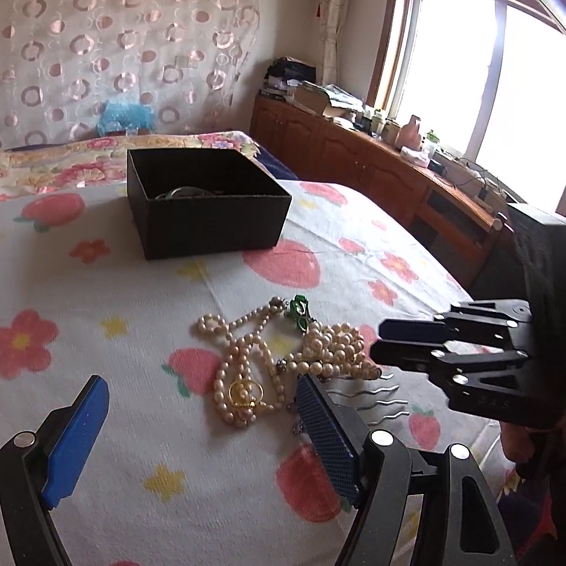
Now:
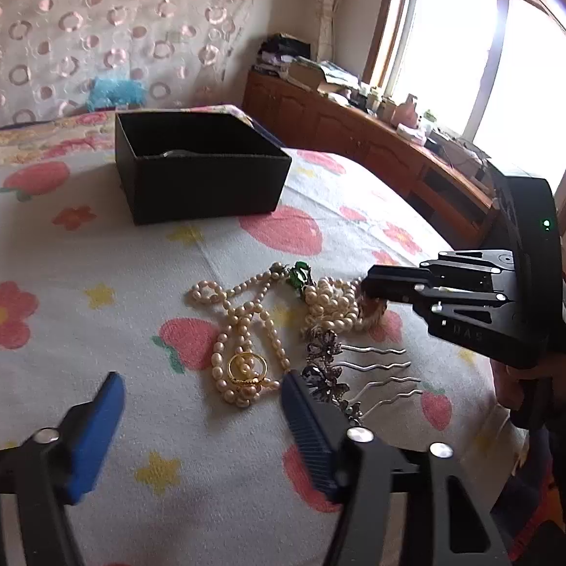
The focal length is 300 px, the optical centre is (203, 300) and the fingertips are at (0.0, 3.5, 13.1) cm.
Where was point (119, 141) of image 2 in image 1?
[131, 177]
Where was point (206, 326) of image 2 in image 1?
[210, 355]
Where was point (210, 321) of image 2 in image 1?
[214, 351]
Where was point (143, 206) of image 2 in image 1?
[154, 243]
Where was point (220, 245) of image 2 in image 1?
[224, 280]
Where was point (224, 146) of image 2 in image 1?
[230, 182]
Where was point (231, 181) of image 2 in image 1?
[236, 220]
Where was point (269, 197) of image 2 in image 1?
[270, 233]
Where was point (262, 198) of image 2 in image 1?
[264, 234]
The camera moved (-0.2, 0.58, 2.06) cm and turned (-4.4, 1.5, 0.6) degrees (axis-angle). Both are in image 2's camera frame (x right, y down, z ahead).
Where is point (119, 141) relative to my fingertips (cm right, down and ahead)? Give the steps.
In image 1: (131, 177)
Lens distortion: too large to triangulate
Depth by eye ≈ 23.8 cm
Right of the camera ≈ -7.6 cm
Down from the camera ≈ -14.5 cm
From the fingertips = (right, down, depth) - fingertips = (-7.6, -14.5, 23.8) - (0.0, 3.5, 13.1) = (-7.6, -18.0, 10.7) cm
Would closing now pinch that exact spot? no
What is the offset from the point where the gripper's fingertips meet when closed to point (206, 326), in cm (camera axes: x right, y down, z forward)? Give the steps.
In image 1: (210, 355)
Lens distortion: small
Corrected for the turn = (210, 355) rotated by (4.4, -1.5, -0.6) degrees = (203, 331)
Parallax in y = 331 - 326 = 5 px, too small to triangulate
Depth by eye ≈ 17.0 cm
Right of the camera = (x - centre x) · depth / focal length = (206 - 203) · 17.0 / 300 = 0.2 cm
Down from the camera = (y - centre y) · depth / focal length = (326 - 300) · 17.0 / 300 = 1.5 cm
From the fingertips = (right, down, depth) - fingertips = (0.2, 1.5, 17.0) - (0.0, 3.5, 13.1) = (0.2, -2.0, 3.9) cm
Would closing now pinch that exact spot? no
